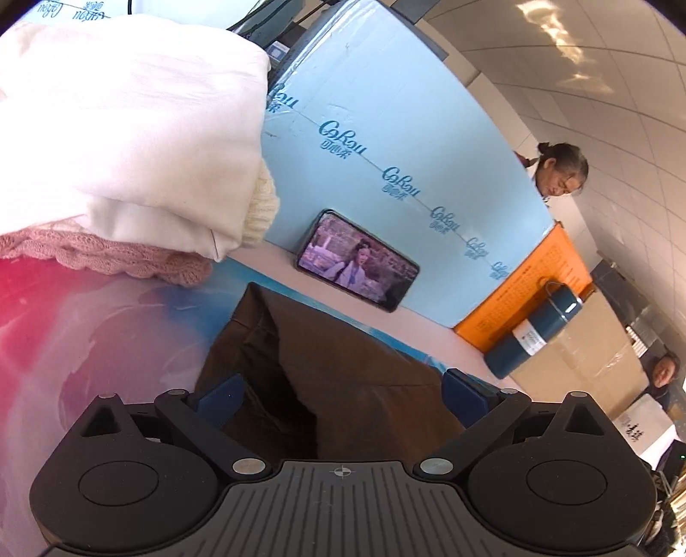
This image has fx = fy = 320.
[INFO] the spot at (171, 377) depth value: 0.158 m
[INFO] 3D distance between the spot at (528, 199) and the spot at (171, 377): 0.490 m
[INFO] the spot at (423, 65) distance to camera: 0.256 m
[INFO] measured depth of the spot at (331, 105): 0.268 m
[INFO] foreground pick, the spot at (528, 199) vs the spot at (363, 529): the spot at (363, 529)
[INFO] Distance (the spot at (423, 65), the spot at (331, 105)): 0.106 m
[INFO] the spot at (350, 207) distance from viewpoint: 0.349 m
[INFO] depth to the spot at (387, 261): 0.400 m
